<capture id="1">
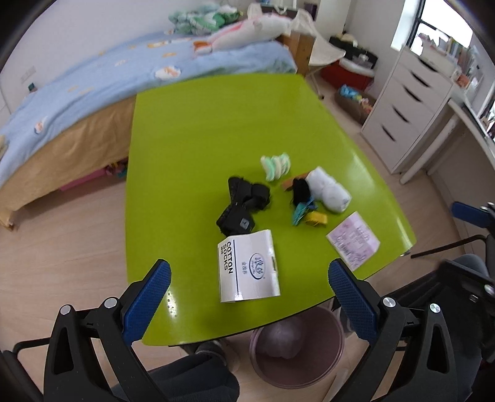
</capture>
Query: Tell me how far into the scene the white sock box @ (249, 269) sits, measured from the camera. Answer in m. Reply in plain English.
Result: About 0.171 m.
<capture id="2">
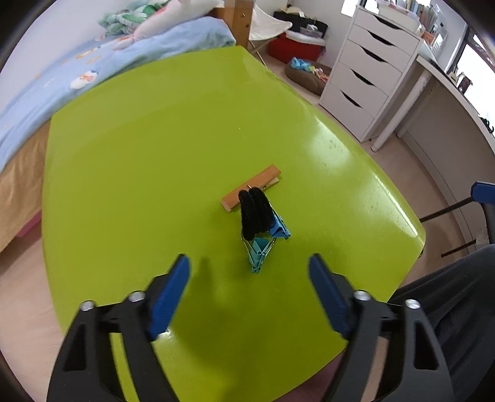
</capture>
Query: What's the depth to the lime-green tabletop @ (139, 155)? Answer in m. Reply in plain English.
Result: Roughly 0.180 m.
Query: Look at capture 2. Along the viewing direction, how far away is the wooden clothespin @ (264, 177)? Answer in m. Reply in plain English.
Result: Roughly 0.168 m from the viewpoint.
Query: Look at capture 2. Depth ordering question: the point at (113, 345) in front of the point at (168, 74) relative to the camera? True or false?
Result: True.
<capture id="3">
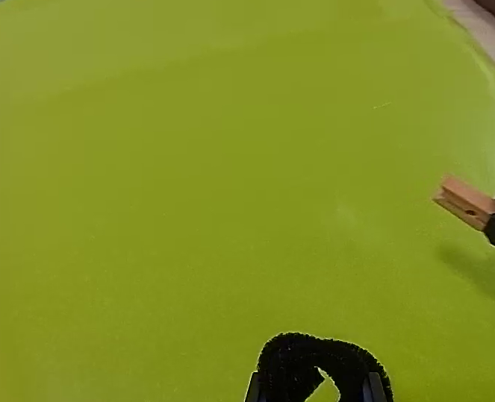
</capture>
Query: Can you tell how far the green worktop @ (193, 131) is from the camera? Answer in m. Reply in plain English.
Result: Approximately 0.301 m.
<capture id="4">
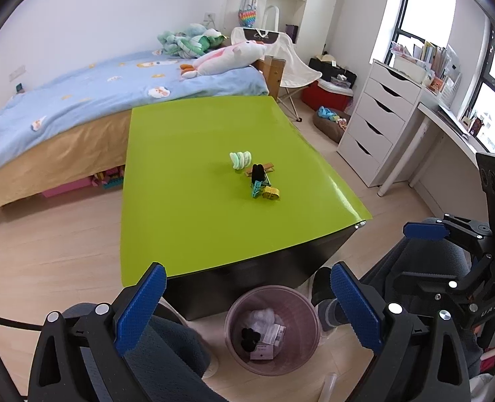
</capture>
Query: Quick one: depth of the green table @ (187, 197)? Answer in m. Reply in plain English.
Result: I'd say 0.342 m.
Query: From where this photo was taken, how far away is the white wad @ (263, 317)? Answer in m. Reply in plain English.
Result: The camera is 0.520 m from the white wad @ (263, 317).
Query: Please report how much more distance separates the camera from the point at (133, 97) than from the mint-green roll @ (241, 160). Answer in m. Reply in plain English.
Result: Close to 0.174 m.
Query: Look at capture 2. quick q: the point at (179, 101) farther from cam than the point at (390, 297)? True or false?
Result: True.
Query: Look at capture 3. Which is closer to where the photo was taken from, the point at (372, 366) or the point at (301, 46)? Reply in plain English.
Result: The point at (372, 366), I think.
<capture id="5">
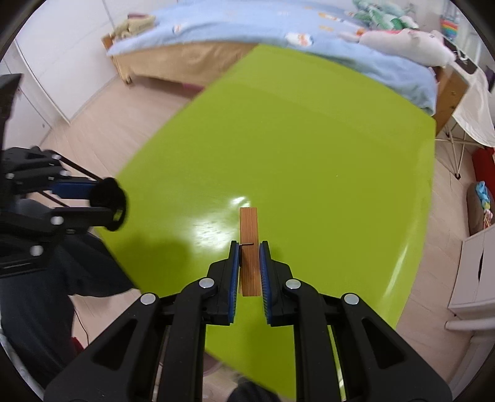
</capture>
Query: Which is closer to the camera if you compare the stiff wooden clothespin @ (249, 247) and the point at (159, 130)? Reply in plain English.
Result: That would be the stiff wooden clothespin @ (249, 247).
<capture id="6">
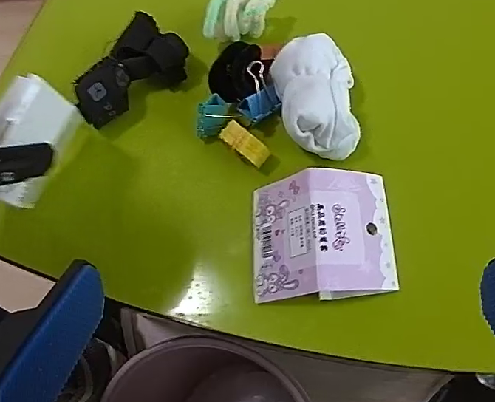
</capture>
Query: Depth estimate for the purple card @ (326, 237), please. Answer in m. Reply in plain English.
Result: Around 0.214 m.
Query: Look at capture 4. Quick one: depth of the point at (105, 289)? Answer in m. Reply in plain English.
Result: 0.534 m or so.
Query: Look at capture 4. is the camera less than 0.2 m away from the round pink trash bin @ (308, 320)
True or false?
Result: False.
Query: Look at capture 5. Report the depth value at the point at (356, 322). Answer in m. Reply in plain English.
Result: It's about 0.052 m away.
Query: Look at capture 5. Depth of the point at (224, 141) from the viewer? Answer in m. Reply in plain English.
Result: 0.257 m or so.
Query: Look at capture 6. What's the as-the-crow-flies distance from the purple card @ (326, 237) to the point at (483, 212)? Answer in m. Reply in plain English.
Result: About 0.090 m, straight-line.
